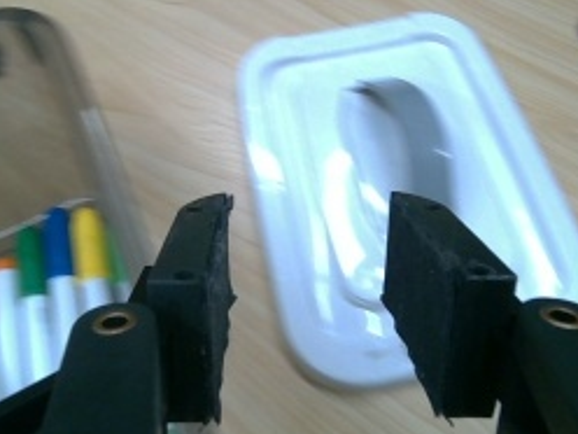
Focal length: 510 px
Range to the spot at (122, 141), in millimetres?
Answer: 335 millimetres
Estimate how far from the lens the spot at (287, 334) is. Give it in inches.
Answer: 10.4 inches
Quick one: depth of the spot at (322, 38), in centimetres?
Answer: 35.7 centimetres
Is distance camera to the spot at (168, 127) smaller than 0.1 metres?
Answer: No
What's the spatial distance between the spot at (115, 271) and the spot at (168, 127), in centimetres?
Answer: 11.2 centimetres
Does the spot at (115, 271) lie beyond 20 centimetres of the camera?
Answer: Yes
